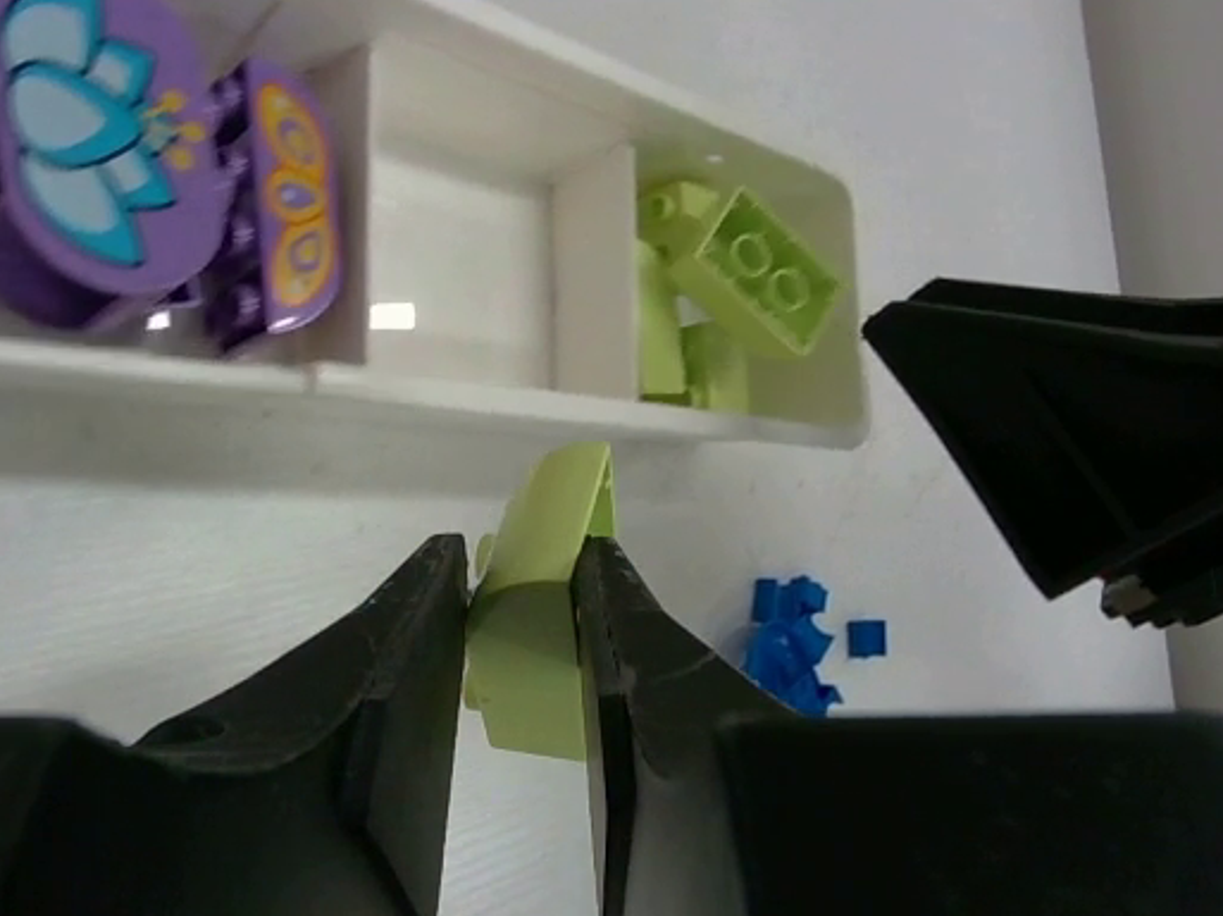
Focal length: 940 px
Prompt: Cutting away the image from the top down, is the small blue brick seen at (x=866, y=633) gone before the yellow-green lego seen at (x=723, y=244)?
Response: no

Prompt: To push the small blue brick seen at (x=866, y=633) off the nearer of the photo's left and right edges, which side of it do I poke, left or right?
Response: left

